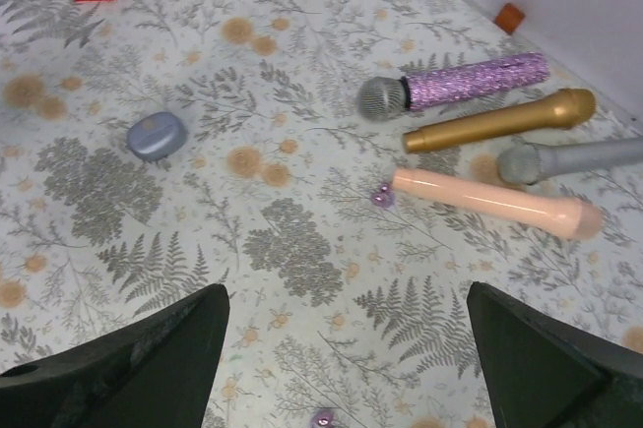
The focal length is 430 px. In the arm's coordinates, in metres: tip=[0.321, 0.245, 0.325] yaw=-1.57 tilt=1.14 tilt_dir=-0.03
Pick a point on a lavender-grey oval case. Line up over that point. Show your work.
Lavender-grey oval case: at (156, 138)
Where the gripper would land: (332, 336)
Offset right in the picture ~ -0.199 m
Offset up in the picture ~ 0.215 m
Picture right, in the arm's axes = (cos(yaw), sin(yaw)) = (cos(-1.57), sin(-1.57)) = (0.001, -1.000)
Picture up, in the arm's axes = (-sin(yaw), cos(yaw)) = (1.000, 0.001)
Move = offset right * picture right + offset up * picture up = -0.199 * (0.001, -1.000) + 0.215 * (1.000, 0.001) = (0.215, 0.199) m
Target = tip + move = (0.321, 0.245) + (0.215, 0.199) = (0.536, 0.444) m
Length of the move = sqrt(0.215**2 + 0.199**2) = 0.293 m
Lined up to begin with (within 0.02 m)? 0.293 >= 0.02, so no
